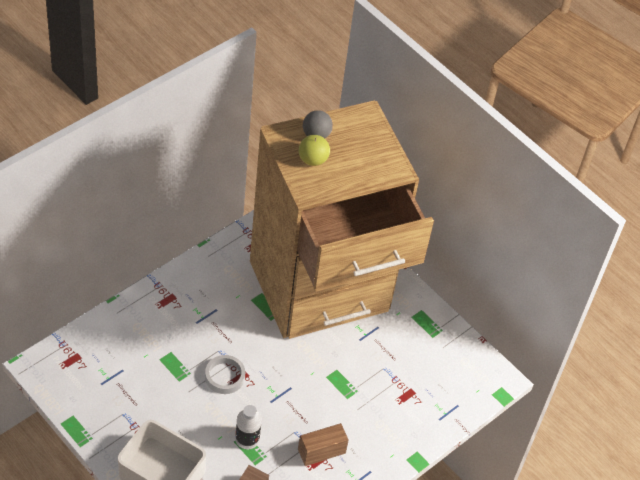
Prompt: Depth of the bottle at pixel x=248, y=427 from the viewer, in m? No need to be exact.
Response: The bottle at pixel x=248, y=427 appears at a camera distance of 3.2 m.

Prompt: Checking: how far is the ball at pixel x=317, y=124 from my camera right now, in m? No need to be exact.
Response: Looking through the camera, the ball at pixel x=317, y=124 is about 3.1 m away.

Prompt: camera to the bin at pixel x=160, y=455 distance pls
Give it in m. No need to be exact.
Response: From the look of it, the bin at pixel x=160, y=455 is 3.2 m from the camera.

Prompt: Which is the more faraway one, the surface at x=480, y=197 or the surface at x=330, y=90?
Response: Comparing how far the surface at x=480, y=197 and the surface at x=330, y=90 are from the camera, the farther is the surface at x=330, y=90.

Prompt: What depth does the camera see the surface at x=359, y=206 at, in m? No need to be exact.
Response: In this image, the depth of the surface at x=359, y=206 is roughly 3.3 m.

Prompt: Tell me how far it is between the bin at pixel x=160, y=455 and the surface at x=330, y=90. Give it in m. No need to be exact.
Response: The straight-line distance between the bin at pixel x=160, y=455 and the surface at x=330, y=90 is 2.1 m.

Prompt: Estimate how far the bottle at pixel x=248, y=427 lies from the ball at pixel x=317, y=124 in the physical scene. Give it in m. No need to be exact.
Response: The ball at pixel x=317, y=124 and the bottle at pixel x=248, y=427 sit about 0.7 m from each other.

